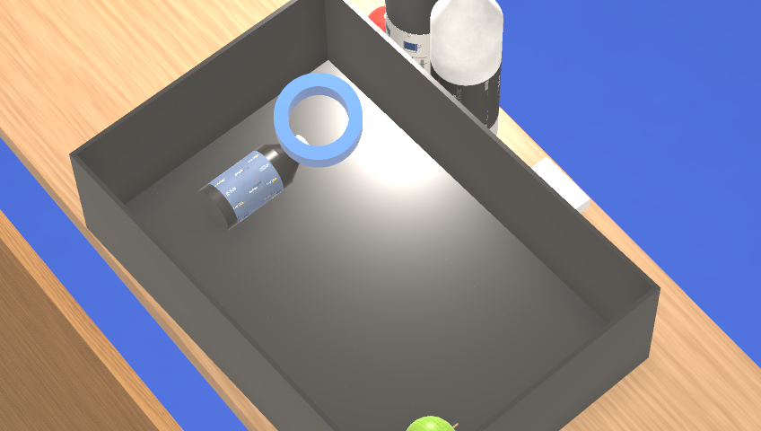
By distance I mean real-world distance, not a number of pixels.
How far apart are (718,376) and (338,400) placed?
0.458 meters

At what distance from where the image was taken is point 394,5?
2.831 m

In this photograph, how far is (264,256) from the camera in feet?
9.421

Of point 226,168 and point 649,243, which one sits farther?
point 649,243

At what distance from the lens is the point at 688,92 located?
162.32 inches

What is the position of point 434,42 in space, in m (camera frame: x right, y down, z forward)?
(0.066, -0.209, 2.781)

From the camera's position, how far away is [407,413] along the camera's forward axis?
9.034ft

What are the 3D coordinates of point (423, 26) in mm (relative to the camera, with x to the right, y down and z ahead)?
(53, -233, 2844)

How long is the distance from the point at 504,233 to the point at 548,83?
129.0 centimetres

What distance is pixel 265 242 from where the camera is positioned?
9.455 feet

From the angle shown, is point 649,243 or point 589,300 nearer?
point 589,300

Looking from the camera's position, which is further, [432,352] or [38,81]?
[38,81]

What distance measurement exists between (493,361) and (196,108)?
1.602 feet

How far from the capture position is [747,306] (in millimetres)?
3892

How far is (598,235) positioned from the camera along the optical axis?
2684 mm

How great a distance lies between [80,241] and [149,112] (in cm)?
121.0

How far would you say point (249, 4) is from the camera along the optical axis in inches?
121.28

